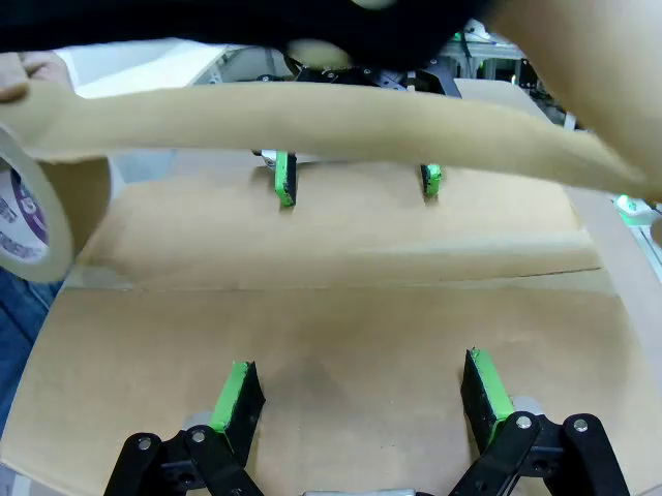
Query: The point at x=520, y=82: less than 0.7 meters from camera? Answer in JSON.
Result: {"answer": false}
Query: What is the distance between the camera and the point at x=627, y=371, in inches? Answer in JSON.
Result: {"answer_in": 5.3}
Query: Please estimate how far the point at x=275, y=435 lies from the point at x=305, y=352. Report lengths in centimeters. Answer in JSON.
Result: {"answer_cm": 4.0}
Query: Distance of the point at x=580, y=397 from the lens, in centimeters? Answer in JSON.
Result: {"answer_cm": 13.1}
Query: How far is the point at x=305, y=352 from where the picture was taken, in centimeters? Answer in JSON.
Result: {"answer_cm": 16.4}
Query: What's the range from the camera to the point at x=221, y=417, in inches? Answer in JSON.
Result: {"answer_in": 4.2}
